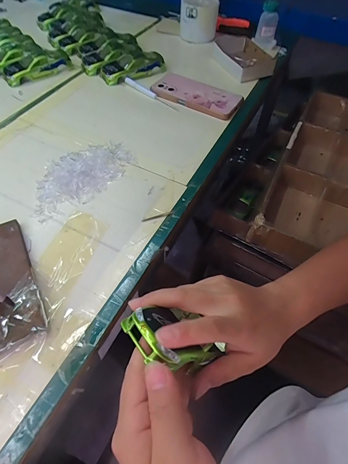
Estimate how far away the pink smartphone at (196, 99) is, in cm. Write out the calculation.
Opposite edges: (154, 83), (236, 110)
Real size across the line of sight ≈ 15.9 cm
Size in the image = √((236 - 154)² + (110 - 83)²) = 86 px
Focal length ≈ 290 px
Depth = focal length · real size / size in the image = 290 · 15.9 / 86 = 53.6 cm
